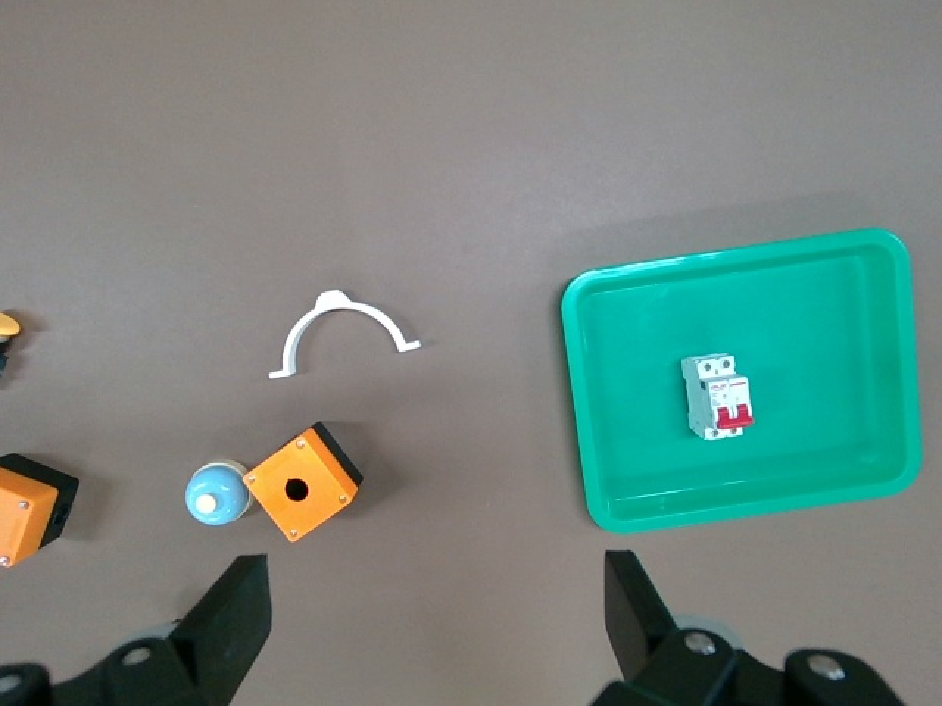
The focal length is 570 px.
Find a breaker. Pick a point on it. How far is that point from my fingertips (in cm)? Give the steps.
Where the fingertips would meet: at (437, 562), depth ≈ 16.4 cm
Breaker: at (717, 390), depth ≈ 51.1 cm
Ahead = object depth − fingertip depth = 51.1 − 16.4 = 34.7 cm
Right of the fingertips ≈ 22.9 cm
Down from the fingertips ≈ -2.8 cm
Straight-line distance = √(ahead² + right² + down²) = √(34.7² + 22.9² + (-2.8)²) = 41.7 cm
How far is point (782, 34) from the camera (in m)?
0.532
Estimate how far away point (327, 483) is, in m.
0.530
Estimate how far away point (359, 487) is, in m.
0.592
